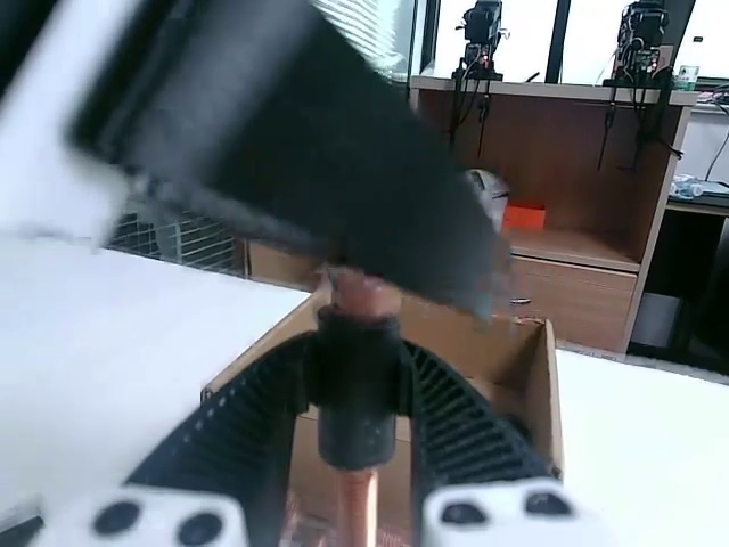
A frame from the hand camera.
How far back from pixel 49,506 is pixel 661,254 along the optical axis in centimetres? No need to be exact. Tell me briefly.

Around 102 centimeters, I think.

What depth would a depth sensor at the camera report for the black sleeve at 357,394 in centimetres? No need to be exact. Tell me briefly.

The depth is 12 centimeters.

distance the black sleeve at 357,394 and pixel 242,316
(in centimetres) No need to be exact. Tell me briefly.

roughly 29 centimeters

